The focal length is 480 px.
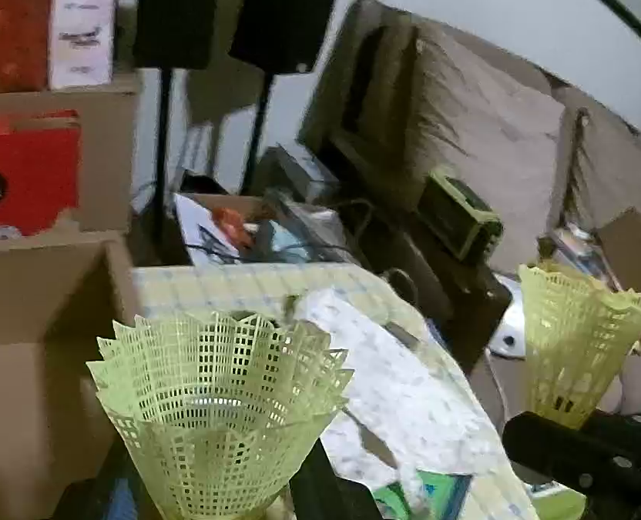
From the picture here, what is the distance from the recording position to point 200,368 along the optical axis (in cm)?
11.8

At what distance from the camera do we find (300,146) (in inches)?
47.79

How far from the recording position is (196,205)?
811 mm

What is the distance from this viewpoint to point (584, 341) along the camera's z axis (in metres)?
0.147

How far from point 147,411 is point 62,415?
0.221 meters

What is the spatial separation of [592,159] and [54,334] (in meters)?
1.511

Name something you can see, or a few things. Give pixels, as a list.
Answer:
- yellow-green plastic shuttlecock (219, 427)

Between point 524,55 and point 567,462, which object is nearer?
point 567,462

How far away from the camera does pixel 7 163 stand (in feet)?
1.697

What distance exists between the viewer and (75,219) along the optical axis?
620 mm

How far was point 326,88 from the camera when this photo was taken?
118.4cm

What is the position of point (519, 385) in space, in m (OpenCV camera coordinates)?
(0.368, 0.210, 0.787)

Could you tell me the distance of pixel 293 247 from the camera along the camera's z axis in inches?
32.22

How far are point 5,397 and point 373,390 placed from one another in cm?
26.4

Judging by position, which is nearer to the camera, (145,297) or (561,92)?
(145,297)

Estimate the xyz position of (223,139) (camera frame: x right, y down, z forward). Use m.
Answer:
(-0.235, -0.310, 1.169)

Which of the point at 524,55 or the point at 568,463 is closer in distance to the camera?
the point at 568,463

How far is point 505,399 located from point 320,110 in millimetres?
827
